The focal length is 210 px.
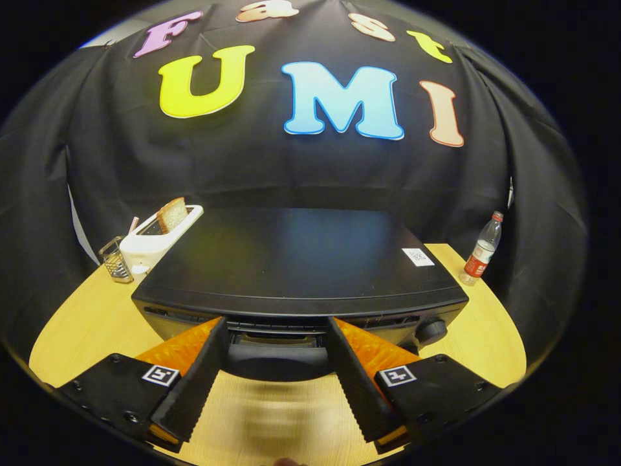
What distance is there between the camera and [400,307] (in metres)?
0.15

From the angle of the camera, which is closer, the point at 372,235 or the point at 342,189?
the point at 372,235

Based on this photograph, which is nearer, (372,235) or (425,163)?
(372,235)

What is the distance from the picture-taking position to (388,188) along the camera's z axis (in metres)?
0.60

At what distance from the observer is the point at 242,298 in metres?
0.15

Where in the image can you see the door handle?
(277,343)

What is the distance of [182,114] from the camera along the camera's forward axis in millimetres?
409

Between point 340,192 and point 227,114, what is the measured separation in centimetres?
41.1

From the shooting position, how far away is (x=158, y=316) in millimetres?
136

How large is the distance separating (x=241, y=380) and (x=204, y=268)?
0.715 ft

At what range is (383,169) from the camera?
1.884 ft

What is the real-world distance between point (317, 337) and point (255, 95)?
2.005 feet

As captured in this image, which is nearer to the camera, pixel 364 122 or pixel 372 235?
pixel 372 235

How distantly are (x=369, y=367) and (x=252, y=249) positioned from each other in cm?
18.3

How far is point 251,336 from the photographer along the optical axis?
0.464 feet

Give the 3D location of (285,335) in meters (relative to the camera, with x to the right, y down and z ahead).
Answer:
(-0.017, 0.091, 0.142)

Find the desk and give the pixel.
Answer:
(277,421)

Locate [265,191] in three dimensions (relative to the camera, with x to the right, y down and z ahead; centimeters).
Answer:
(-12.4, -13.3, 56.4)

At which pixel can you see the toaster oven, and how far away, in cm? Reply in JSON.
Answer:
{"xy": [295, 266], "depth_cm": 20.1}

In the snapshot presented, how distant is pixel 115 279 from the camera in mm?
347
